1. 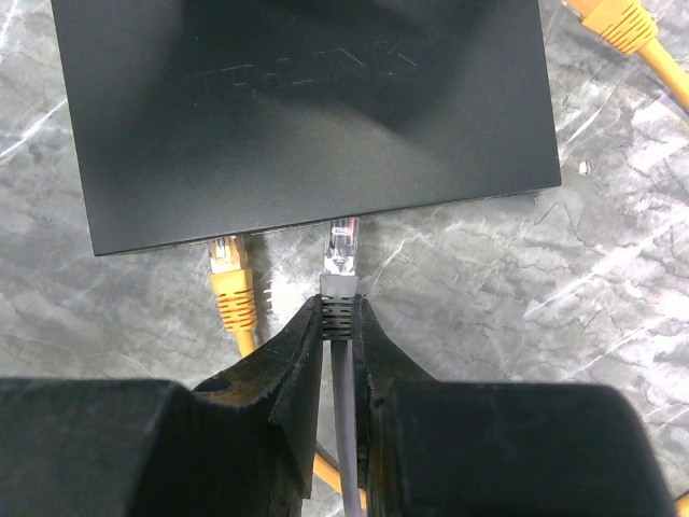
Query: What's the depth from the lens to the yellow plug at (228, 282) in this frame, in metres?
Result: 0.156 m
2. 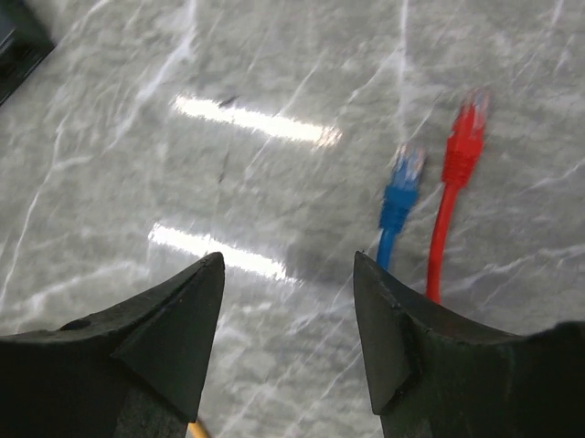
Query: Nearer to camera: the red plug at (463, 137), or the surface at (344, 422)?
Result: the red plug at (463, 137)
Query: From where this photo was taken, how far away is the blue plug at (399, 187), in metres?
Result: 0.171 m
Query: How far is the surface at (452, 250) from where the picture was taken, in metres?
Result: 0.177 m
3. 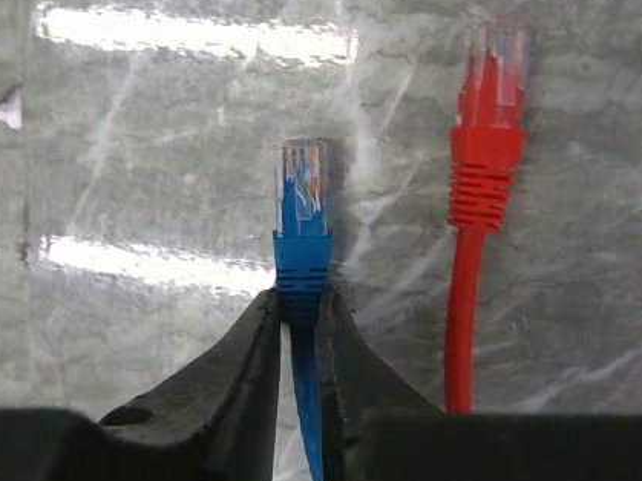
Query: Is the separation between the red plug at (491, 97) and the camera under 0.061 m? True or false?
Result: false
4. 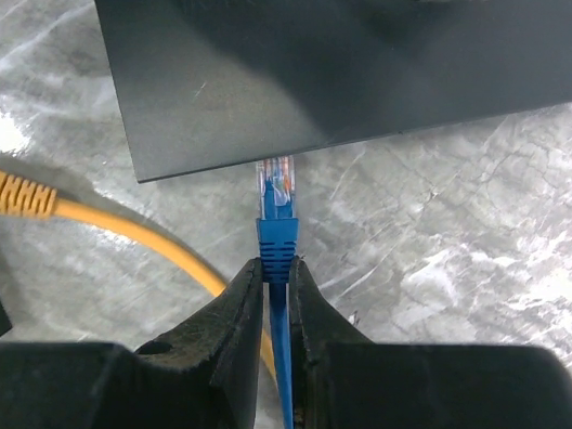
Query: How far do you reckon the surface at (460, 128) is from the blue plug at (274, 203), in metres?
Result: 0.078 m
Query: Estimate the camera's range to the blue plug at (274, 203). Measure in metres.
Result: 0.138 m
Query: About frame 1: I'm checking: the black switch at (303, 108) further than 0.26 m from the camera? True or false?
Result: false
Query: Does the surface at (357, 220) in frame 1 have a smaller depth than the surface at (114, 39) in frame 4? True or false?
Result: false
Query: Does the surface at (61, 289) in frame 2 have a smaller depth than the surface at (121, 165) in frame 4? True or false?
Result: false
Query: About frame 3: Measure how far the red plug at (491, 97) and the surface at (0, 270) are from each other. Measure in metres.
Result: 0.137 m
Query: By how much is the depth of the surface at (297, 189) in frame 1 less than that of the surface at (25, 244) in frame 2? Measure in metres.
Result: 0.098 m
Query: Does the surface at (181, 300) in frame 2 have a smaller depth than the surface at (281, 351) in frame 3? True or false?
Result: true
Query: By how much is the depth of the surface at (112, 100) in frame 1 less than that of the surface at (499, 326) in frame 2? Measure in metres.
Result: 0.041 m
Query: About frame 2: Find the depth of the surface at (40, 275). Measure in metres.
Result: 0.236 m
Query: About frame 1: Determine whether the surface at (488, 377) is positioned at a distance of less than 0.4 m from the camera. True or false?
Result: true
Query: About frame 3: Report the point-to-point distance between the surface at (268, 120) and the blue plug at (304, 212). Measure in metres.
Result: 0.024 m
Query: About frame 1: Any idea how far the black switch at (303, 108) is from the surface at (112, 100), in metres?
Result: 0.062 m
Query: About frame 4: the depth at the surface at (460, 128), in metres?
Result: 0.160 m
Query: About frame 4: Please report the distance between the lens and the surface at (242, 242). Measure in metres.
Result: 0.157 m
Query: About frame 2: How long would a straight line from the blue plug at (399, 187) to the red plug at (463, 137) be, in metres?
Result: 0.035 m
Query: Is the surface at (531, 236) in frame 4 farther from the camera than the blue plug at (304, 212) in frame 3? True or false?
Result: true
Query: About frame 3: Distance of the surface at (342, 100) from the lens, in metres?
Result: 0.138 m
